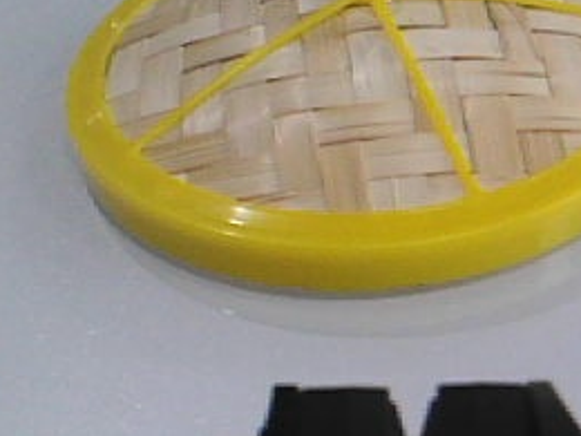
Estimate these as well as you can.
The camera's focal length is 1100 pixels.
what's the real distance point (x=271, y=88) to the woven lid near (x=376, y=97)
~36 mm

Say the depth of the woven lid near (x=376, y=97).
I'd estimate 353 mm.

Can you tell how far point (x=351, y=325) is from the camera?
Looks like 323 mm.

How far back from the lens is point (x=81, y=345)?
I'd estimate 329 mm.

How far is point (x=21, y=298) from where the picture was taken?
Around 348 mm.

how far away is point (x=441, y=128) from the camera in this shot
I'd say 342 mm.

